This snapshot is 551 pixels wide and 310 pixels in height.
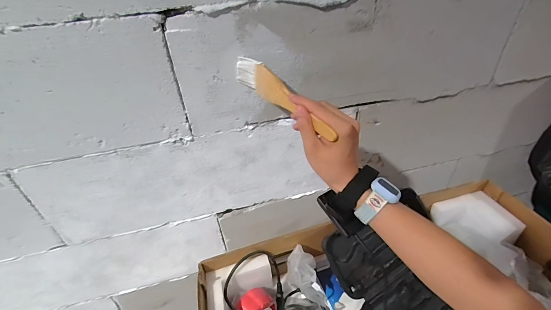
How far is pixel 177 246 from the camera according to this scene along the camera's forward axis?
2.165 feet

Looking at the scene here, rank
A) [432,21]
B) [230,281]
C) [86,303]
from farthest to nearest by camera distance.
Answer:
[86,303] > [230,281] > [432,21]

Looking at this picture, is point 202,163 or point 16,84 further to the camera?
point 202,163

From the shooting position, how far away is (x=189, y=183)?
56.6cm

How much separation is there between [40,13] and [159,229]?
0.416m

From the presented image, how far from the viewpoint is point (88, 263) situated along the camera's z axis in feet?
1.997

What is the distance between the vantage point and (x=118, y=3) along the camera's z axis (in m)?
0.376

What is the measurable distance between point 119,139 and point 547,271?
2.862ft

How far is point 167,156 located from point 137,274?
334 mm

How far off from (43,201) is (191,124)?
28.2 cm

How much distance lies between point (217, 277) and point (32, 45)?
1.579ft

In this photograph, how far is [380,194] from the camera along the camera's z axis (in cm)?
36.7

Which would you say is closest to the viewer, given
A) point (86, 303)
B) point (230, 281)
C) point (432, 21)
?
point (432, 21)

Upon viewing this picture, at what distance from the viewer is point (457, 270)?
31.8cm

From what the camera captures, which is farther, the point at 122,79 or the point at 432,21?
the point at 432,21

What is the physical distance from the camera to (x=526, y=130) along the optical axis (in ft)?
2.447

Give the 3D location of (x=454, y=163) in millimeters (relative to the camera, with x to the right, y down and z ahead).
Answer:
(446, 22, 745)

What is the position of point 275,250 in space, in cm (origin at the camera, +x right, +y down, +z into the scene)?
(-0.1, 20.7, 64.7)

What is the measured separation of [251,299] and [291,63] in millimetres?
468

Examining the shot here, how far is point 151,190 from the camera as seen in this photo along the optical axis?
0.551 meters

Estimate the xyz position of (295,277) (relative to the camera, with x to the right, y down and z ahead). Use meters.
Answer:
(0.040, 0.248, 0.608)

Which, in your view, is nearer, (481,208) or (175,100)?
(175,100)

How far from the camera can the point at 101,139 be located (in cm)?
47.0
